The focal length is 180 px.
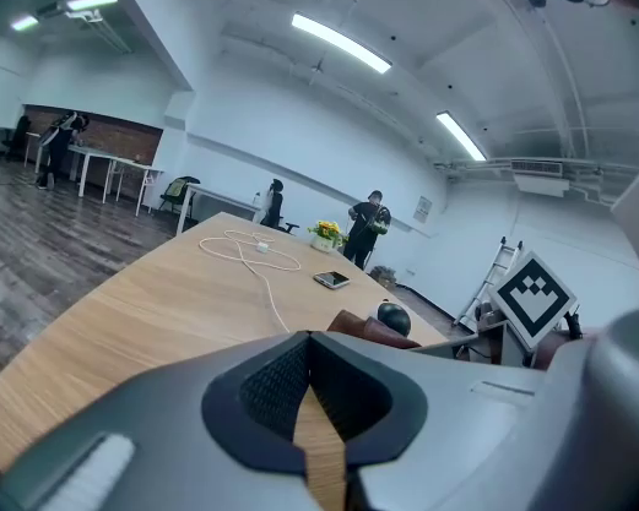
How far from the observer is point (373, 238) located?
2.974 meters

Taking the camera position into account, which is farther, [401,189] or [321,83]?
[401,189]

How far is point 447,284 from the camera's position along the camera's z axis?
3.719 metres

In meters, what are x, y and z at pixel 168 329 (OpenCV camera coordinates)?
(-0.182, 0.094, 0.180)

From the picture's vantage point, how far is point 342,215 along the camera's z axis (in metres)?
3.476

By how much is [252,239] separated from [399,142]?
3.907m

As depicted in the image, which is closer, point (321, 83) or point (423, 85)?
point (423, 85)

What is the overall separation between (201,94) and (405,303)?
206.75 inches

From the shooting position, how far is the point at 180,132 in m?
2.135

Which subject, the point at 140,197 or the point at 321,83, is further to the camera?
the point at 321,83

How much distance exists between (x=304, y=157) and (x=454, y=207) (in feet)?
12.277

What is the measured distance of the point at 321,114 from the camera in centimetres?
270.0

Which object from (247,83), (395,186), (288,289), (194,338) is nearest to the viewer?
(194,338)

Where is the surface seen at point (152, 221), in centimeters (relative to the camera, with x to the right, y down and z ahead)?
(-246.1, -47.8, 211.9)

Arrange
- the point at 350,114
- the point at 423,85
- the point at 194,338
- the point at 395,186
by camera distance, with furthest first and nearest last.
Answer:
1. the point at 395,186
2. the point at 350,114
3. the point at 423,85
4. the point at 194,338

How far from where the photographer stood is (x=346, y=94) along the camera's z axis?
2.543 m

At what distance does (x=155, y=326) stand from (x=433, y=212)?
5.081m

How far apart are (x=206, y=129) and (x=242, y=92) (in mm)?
845

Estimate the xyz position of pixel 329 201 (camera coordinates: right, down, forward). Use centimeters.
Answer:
(18.6, -99.4, 331.9)

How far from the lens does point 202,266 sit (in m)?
0.354

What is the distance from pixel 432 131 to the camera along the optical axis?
2.898 metres

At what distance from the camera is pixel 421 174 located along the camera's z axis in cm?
367.0

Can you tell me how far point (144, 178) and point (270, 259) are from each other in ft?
9.326
